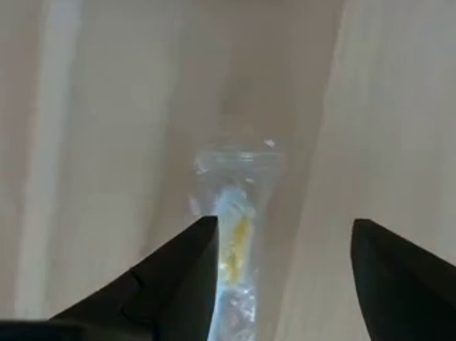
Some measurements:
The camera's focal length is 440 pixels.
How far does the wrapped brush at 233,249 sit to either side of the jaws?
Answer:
1.4 cm left
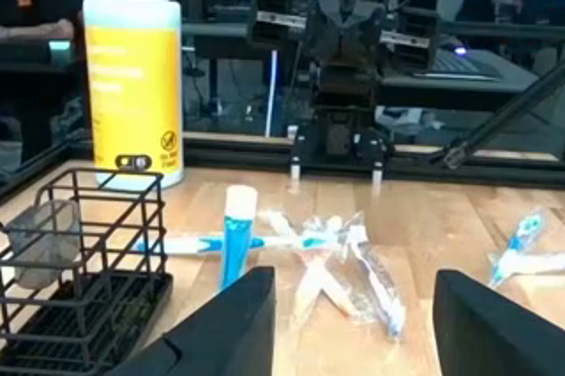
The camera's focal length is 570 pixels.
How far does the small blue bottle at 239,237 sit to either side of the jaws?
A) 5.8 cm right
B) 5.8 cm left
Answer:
B
